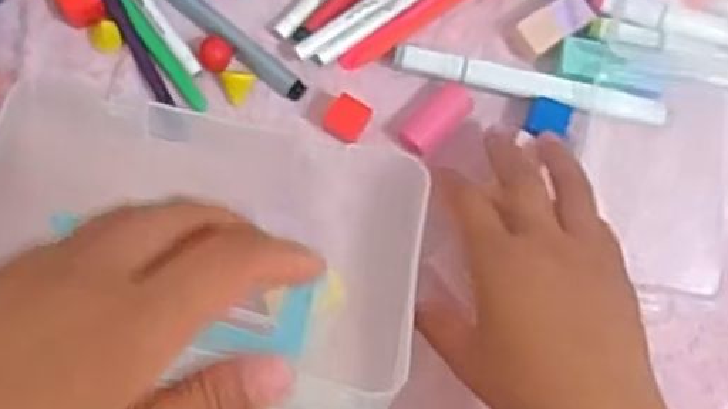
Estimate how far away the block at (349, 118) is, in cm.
51.3
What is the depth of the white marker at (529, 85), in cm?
51.9
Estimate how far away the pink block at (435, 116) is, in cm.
52.0
